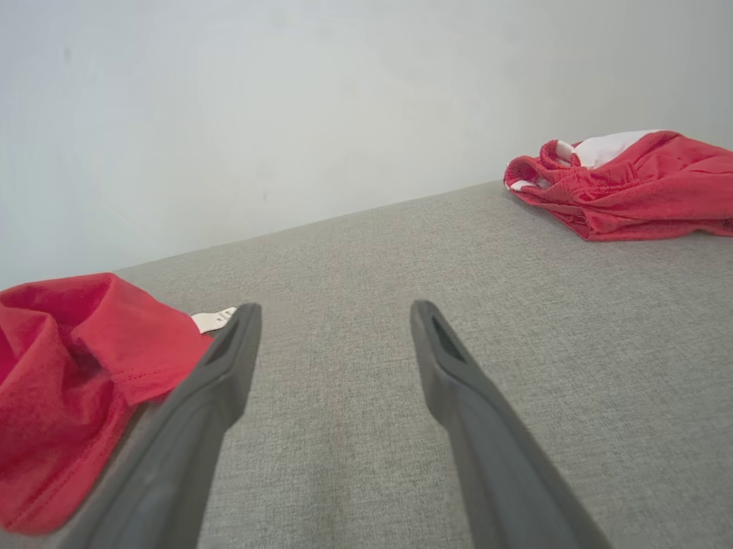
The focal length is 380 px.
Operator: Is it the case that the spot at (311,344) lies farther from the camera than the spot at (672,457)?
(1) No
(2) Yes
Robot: (2) Yes
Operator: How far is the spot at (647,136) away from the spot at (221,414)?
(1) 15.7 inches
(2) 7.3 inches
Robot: (1) 15.7 inches
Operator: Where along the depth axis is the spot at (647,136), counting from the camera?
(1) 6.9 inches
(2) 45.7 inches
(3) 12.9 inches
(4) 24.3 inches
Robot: (3) 12.9 inches
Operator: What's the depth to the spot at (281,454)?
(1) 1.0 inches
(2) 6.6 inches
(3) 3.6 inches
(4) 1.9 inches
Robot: (2) 6.6 inches
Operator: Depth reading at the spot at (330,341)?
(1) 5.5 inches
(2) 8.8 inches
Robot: (2) 8.8 inches
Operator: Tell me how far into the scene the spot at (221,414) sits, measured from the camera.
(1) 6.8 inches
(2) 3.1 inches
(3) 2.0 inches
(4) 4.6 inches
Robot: (2) 3.1 inches
